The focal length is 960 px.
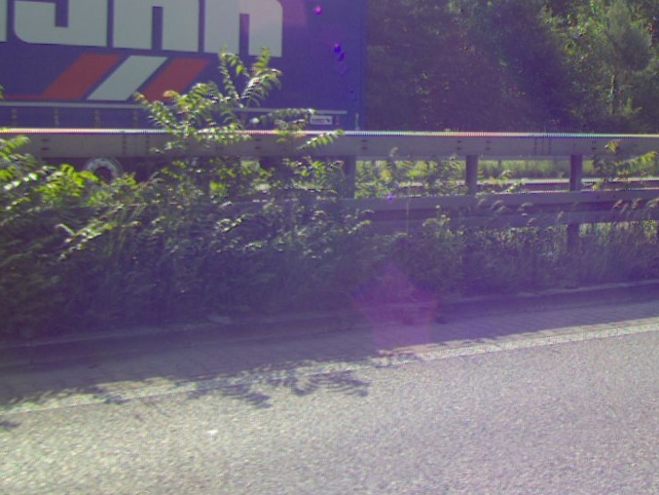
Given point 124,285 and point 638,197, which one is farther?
point 638,197

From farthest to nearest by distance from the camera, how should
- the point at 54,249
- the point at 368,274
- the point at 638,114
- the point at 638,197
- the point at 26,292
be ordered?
the point at 638,114, the point at 638,197, the point at 368,274, the point at 54,249, the point at 26,292

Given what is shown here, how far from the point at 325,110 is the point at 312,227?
8.28 m

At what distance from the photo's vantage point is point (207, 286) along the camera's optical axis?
6.65 meters

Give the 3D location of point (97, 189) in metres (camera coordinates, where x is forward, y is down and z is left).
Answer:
(7.16, -0.42, 1.71)

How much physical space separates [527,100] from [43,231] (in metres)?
34.3

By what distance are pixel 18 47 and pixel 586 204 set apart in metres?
7.97

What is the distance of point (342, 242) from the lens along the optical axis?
739 cm

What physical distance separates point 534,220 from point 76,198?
3.91 m

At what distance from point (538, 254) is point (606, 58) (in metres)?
35.7

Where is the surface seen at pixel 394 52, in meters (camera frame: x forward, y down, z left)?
(15.81, -3.14, -1.09)

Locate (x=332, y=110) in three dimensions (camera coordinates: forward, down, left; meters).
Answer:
(15.39, -2.13, -0.05)

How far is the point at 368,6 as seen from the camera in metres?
15.5

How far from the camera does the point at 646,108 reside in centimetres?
4675

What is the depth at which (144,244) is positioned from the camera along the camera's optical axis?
6571 millimetres

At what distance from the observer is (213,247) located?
22.3 ft

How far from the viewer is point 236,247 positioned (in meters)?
6.90

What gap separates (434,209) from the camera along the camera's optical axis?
7.79m

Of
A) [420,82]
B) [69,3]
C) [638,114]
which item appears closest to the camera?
[69,3]

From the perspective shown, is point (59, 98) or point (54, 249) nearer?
point (54, 249)

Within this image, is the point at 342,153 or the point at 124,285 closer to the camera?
the point at 124,285

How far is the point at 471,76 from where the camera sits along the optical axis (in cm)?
3772

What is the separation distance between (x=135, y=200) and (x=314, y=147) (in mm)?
1643
